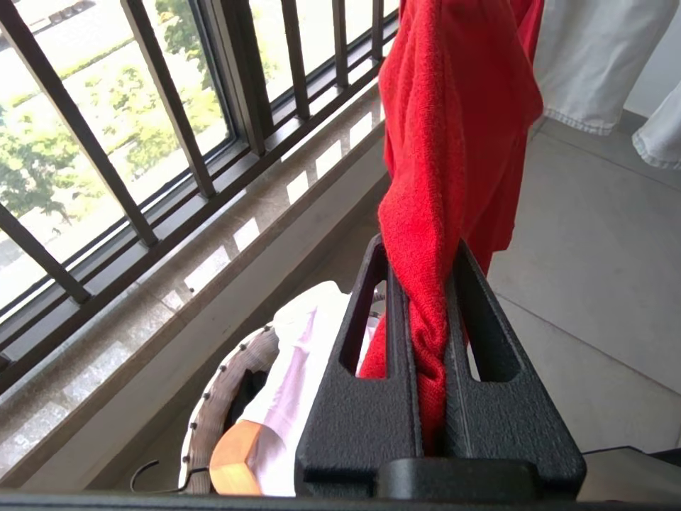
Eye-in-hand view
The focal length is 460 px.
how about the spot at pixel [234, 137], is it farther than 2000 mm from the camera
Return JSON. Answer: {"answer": false}
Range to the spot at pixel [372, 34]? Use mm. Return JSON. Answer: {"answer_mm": 999}
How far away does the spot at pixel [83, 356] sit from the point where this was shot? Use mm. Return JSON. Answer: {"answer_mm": 736}
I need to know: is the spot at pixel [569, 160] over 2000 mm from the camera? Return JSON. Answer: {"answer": false}
